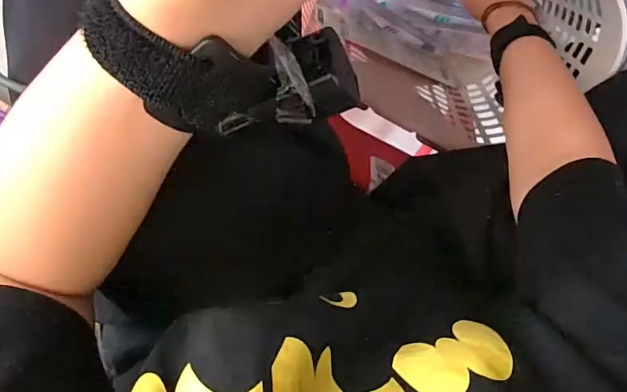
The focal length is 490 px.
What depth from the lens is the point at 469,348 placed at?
0.781 ft

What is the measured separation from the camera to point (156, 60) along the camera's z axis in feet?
0.451

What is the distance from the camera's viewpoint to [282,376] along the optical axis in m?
0.200

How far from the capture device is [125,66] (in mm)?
139

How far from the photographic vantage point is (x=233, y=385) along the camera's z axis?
0.185m

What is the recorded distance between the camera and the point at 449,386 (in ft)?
0.710

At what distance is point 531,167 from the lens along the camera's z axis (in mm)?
314

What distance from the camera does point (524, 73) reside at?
0.359m
